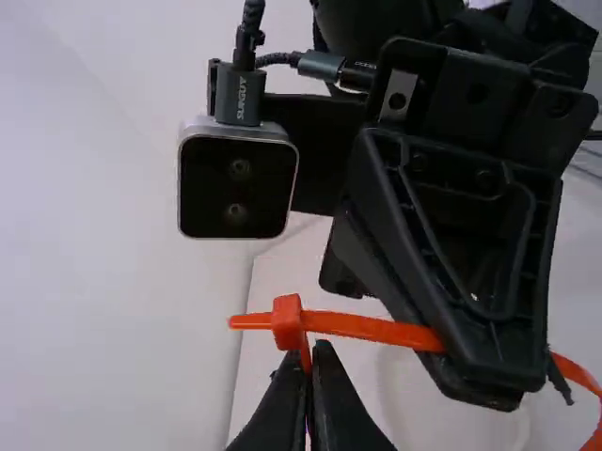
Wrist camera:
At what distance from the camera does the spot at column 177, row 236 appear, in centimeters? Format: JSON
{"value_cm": 77.7}
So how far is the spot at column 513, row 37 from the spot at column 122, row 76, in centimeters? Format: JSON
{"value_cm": 83.1}
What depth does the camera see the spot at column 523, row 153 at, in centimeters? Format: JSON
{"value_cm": 11.5}
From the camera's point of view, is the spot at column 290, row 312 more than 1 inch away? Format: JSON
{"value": true}
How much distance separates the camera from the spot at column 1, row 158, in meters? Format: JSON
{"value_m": 0.508}
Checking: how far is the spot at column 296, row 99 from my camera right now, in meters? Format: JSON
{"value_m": 0.136}
